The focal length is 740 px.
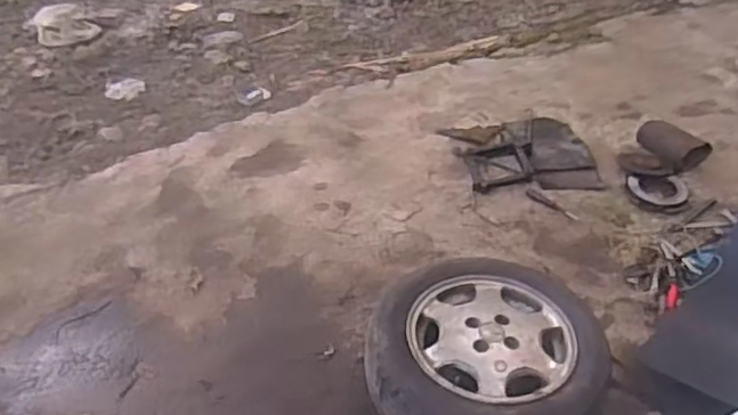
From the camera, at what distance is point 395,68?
293.2 centimetres

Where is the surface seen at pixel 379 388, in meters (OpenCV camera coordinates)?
(0.022, 0.391, 1.572)

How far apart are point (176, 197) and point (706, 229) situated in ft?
5.21

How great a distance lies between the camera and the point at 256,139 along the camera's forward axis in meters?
2.48

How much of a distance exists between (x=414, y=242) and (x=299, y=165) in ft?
1.67

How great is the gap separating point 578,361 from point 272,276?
2.766ft

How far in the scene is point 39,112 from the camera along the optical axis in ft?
8.77

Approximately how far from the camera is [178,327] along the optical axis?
1.84 m

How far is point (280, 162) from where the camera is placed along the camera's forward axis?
239.8 cm

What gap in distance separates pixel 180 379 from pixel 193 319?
0.18m

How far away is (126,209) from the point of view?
2.17m

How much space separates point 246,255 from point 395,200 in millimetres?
497

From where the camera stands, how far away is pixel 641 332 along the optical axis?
6.033 ft

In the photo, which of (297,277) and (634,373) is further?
(297,277)

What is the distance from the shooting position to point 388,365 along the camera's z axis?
5.114ft

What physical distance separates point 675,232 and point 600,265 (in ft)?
0.93

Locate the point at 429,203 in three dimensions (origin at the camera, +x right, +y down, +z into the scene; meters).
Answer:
(0.184, -0.011, 2.249)

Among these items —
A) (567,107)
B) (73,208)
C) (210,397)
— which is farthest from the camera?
(567,107)

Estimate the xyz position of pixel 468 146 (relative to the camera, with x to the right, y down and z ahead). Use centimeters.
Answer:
(33.0, -20.0, 246.7)

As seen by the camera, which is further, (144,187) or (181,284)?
(144,187)

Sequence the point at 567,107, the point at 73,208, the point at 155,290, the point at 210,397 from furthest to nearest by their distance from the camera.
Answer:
1. the point at 567,107
2. the point at 73,208
3. the point at 155,290
4. the point at 210,397

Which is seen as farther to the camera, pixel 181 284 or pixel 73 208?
pixel 73 208

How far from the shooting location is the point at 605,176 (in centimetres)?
238.4
